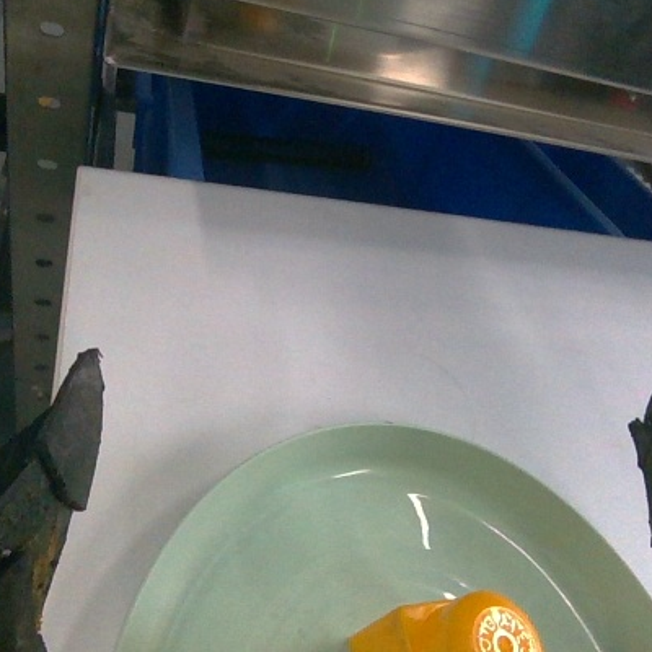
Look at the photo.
aim check on the green plate near [351, 522], tolerance 2 inches
Answer yes or no.
=> No.
Robot, how far forward along the approach axis is the green plate near [351, 522] from your fingertips (inches)? Digits only.
=> 3.0
